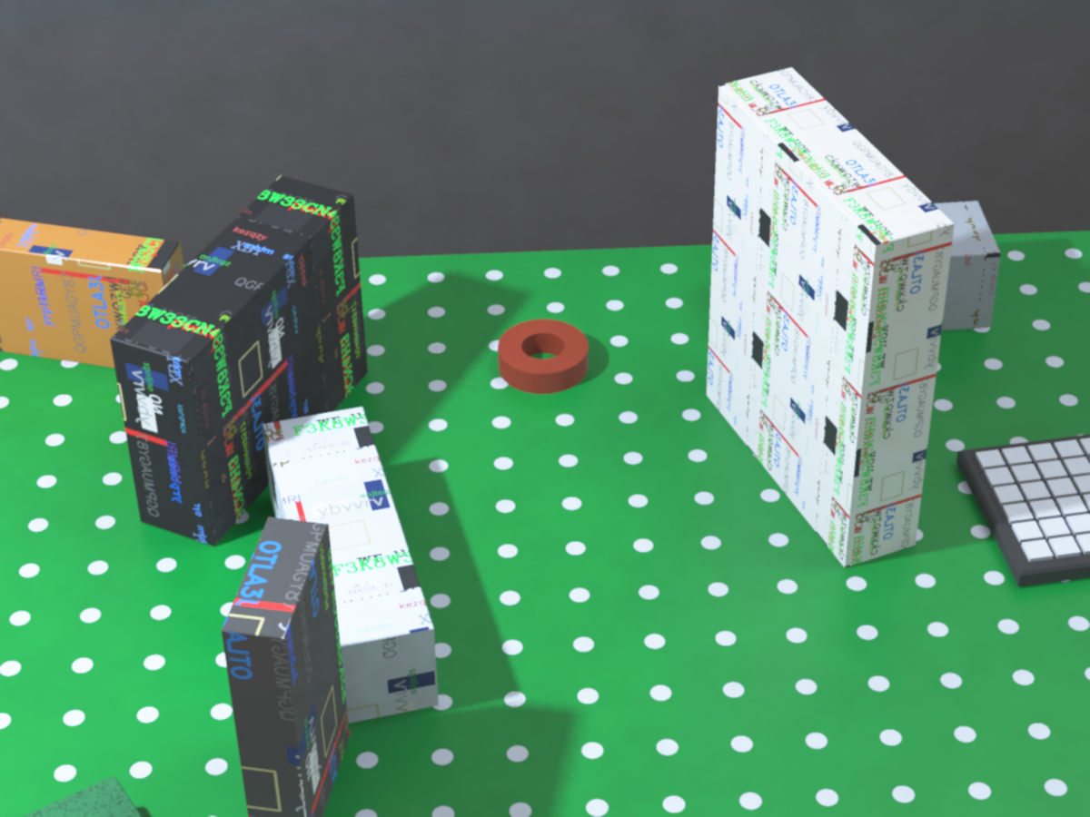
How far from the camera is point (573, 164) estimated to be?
2.019 meters

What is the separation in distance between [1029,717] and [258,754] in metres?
0.479

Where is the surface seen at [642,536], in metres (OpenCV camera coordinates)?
(0.066, 0.087, 1.528)

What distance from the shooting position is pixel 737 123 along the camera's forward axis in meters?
1.472

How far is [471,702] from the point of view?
1410 millimetres

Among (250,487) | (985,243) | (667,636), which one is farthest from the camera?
(985,243)

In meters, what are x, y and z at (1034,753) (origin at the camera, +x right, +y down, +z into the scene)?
(0.298, 0.211, 1.370)

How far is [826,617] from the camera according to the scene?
1465 millimetres

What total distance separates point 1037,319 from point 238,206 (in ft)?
2.409

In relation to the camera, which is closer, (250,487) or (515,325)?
(250,487)

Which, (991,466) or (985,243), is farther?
(985,243)

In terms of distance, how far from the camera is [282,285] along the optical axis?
4.968 ft

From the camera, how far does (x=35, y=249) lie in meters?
1.635

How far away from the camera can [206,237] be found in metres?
2.050

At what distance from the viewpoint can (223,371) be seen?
4.829 ft

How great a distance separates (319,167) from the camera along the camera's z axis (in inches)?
79.08

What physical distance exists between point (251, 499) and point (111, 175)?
1.820ft

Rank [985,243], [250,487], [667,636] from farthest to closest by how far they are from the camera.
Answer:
[985,243] → [250,487] → [667,636]

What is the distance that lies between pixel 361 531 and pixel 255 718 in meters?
0.210

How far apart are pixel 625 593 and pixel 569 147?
2.076 feet

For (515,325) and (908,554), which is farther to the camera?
(515,325)

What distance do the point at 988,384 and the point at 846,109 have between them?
0.427 m

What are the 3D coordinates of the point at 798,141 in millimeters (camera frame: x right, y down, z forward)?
(161, -170, 1427)
